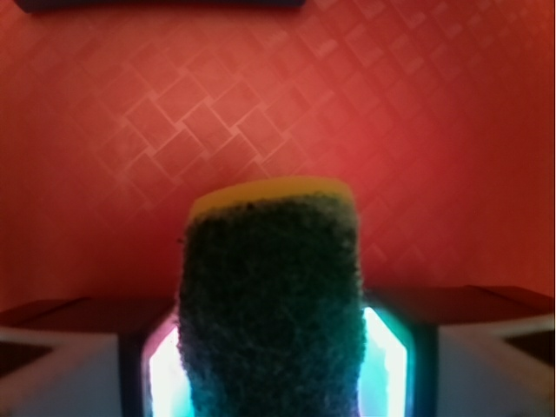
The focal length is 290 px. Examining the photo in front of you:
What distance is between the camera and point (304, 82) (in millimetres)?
64

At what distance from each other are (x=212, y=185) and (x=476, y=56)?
7.7 cm

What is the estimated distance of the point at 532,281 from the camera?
81 millimetres

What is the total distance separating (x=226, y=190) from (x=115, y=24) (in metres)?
0.04

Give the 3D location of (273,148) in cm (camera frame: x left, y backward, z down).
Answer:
(-0.2, -6.4, -1.4)

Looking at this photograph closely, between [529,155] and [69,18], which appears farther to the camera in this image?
[529,155]

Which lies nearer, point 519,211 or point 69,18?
point 69,18

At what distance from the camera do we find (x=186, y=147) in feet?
0.20

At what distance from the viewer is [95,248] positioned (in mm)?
60

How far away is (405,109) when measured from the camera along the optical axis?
0.07 m

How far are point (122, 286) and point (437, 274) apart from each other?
79 millimetres

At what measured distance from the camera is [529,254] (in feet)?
0.26

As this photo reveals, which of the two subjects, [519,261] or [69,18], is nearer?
[69,18]

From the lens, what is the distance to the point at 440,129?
0.231 ft

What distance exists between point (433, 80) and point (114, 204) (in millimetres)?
81

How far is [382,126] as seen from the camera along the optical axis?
0.223 ft

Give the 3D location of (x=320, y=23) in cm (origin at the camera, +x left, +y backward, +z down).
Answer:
(-1.3, -6.3, -4.3)

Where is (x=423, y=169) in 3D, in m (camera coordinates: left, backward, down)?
(-0.040, -0.071, -0.011)

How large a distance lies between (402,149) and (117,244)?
0.230ft

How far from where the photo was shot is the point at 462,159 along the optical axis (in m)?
0.07

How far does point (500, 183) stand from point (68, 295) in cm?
11.3
